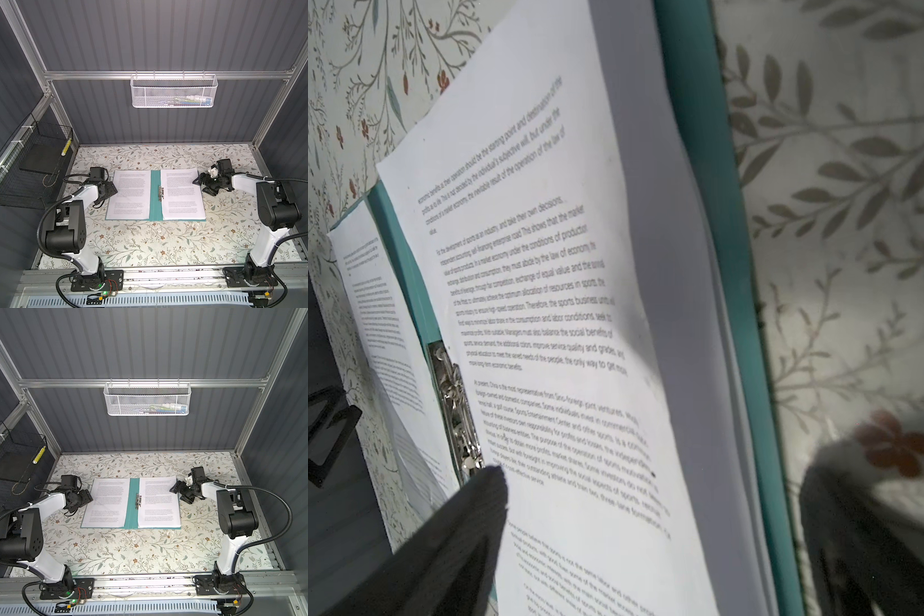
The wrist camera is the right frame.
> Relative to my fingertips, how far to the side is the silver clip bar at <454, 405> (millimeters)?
left: 130 millimeters
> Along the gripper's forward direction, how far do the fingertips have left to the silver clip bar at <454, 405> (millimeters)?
126 millimeters
